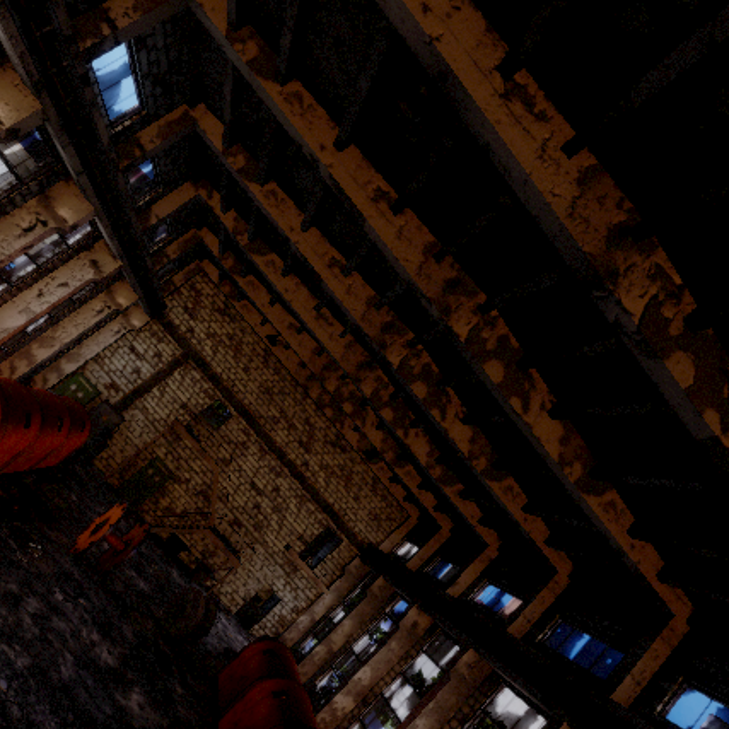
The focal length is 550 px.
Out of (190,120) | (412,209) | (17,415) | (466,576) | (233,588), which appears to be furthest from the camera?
(233,588)

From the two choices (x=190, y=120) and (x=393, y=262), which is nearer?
(x=393, y=262)

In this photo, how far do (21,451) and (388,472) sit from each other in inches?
737

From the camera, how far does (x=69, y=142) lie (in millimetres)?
11601

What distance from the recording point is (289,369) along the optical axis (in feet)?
94.1

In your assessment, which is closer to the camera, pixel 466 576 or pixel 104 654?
pixel 104 654

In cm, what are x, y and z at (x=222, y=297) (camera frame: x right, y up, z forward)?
(-733, 336, 2868)

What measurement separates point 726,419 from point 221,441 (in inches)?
932

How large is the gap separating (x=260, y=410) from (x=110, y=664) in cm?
1686

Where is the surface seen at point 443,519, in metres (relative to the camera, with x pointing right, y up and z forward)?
(3.71, -7.38, 25.30)

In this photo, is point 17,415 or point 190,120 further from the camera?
point 190,120

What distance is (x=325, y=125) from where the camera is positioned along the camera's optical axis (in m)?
11.6

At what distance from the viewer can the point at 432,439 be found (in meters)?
20.7

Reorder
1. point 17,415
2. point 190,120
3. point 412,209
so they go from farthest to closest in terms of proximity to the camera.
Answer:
point 190,120
point 17,415
point 412,209

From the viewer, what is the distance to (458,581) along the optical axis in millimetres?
20418

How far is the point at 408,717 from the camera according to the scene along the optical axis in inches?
593

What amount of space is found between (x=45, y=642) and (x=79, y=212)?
10197 mm

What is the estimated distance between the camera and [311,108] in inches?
457

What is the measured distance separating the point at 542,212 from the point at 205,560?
2466cm

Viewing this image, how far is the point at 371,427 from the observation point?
82.0 feet

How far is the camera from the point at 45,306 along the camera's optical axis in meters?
18.0

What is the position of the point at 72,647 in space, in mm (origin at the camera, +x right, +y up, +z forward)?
(-6026, -5857, 10878)

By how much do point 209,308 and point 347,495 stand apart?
1220 cm
